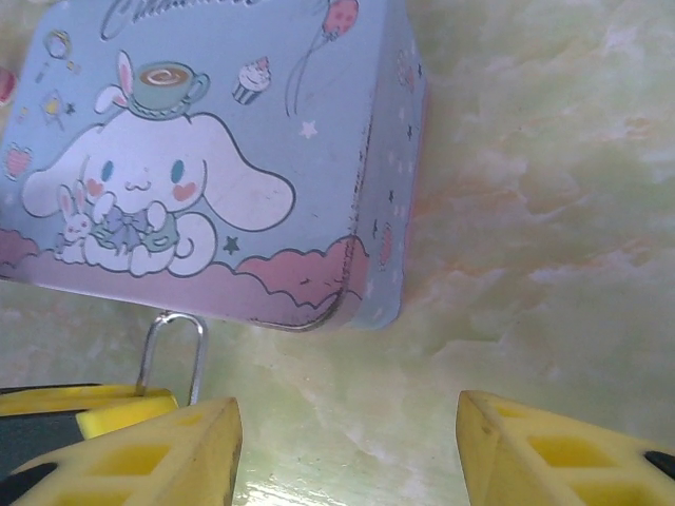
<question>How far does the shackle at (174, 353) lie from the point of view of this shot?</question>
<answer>approximately 21.5 cm</answer>
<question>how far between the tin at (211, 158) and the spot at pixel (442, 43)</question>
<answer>approximately 13.0 cm</answer>
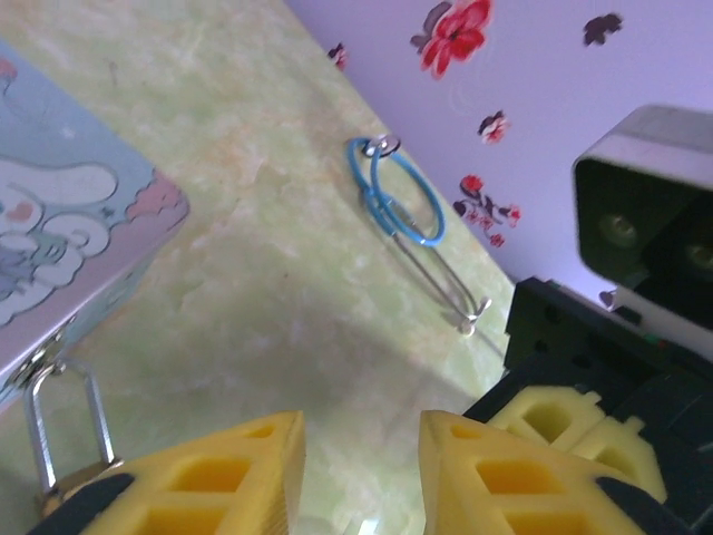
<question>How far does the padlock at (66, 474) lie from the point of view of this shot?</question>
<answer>approximately 18.3 cm</answer>
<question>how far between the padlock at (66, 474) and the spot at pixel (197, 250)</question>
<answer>approximately 14.8 cm</answer>
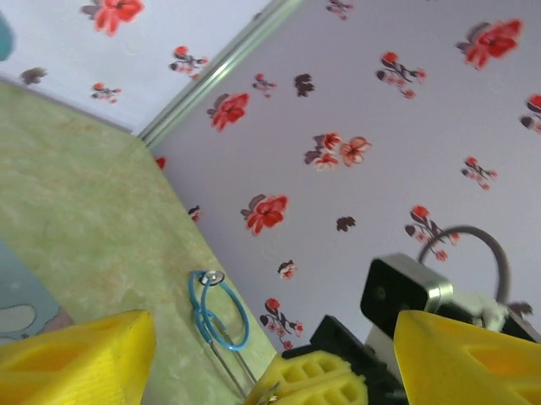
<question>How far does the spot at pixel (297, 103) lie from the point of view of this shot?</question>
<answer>approximately 77.7 cm</answer>
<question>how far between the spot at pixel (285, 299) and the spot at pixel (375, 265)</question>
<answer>approximately 57.4 cm</answer>
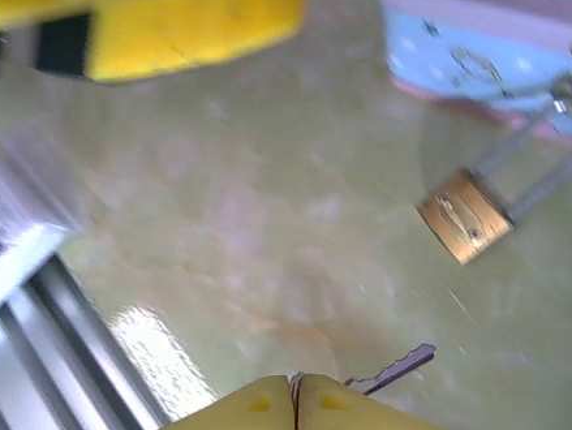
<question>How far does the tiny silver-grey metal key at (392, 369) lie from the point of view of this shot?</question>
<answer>approximately 20.5 cm</answer>
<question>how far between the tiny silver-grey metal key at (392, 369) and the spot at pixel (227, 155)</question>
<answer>approximately 12.6 cm</answer>
